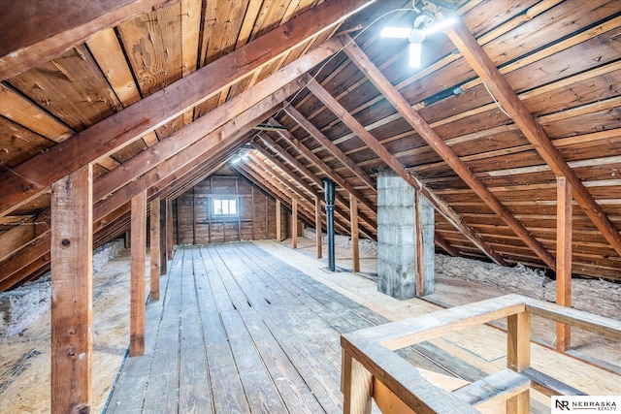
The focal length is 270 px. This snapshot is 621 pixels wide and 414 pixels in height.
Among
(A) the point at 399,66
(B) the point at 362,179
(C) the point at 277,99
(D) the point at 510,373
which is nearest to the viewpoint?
(D) the point at 510,373

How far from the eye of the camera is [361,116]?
10.9 feet

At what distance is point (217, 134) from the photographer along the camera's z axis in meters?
2.60

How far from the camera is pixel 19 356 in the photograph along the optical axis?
251 centimetres

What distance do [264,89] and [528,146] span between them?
7.51ft

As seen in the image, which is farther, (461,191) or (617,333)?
(461,191)

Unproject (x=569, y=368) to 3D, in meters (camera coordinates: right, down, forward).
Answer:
(2.13, 1.33, 2.25)

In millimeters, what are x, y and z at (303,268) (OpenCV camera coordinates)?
(-159, 1332, 5965)

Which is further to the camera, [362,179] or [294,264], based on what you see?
[294,264]

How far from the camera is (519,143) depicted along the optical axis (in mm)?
2402

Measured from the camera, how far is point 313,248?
8.48 m

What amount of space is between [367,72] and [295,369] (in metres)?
2.63

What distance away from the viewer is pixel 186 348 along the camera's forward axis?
2631mm

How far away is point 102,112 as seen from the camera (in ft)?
3.27

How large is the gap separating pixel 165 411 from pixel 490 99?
10.9ft

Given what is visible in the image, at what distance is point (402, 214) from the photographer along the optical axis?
384 cm

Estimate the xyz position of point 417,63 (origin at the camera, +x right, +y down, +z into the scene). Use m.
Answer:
(0.70, -0.94, 1.79)

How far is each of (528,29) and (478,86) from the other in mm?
507

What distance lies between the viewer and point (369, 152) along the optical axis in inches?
153

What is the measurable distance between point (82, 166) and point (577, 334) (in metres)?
4.42

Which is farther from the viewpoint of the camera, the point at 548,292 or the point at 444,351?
the point at 548,292

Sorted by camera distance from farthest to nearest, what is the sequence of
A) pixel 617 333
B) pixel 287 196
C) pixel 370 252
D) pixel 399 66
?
pixel 287 196, pixel 370 252, pixel 399 66, pixel 617 333

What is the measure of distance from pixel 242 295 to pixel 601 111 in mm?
4342
